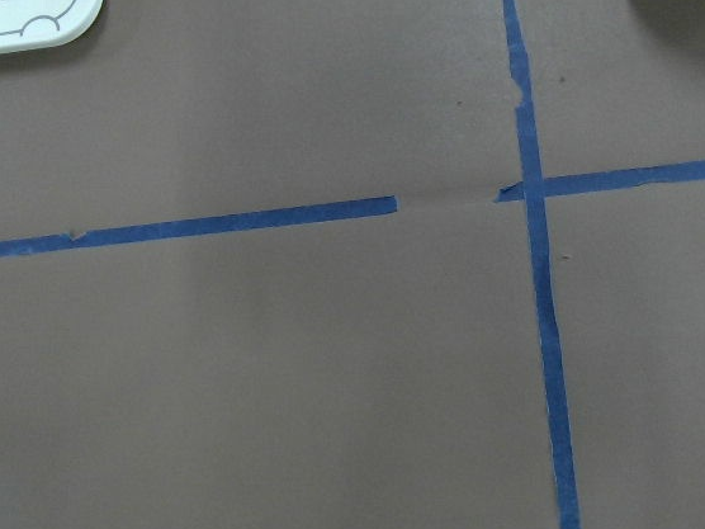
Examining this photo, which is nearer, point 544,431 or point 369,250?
point 544,431

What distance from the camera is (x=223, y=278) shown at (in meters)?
0.333

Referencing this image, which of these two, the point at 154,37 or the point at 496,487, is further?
the point at 154,37

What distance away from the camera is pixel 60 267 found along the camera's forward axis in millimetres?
352

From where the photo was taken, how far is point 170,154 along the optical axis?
34.8cm

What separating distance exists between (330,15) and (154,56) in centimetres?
11.1

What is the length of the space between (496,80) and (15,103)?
0.295 meters

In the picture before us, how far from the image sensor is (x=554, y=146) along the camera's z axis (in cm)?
30.7

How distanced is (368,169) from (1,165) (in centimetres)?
23.1

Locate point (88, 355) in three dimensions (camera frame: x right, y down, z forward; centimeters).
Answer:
(-15.3, 5.3, 34.3)

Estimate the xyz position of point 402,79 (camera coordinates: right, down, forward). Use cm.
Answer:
(2.8, -10.4, 32.7)

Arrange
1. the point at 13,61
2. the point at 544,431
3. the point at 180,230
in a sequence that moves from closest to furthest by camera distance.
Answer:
the point at 544,431 → the point at 180,230 → the point at 13,61

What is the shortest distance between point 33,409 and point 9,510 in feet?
0.192

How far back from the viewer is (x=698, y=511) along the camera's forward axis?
0.275m

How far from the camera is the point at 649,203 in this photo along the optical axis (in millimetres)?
295

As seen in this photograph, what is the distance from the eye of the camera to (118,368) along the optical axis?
338 mm

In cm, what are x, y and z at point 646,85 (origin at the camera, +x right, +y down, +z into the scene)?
(15.3, -9.3, 30.2)

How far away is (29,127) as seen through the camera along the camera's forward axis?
36.8 cm

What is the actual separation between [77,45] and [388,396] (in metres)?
0.287

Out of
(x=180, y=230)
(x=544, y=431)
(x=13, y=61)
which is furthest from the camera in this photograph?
(x=13, y=61)

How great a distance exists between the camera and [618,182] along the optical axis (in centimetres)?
29.9

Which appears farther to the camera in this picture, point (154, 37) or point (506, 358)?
point (154, 37)

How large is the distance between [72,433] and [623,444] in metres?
0.297
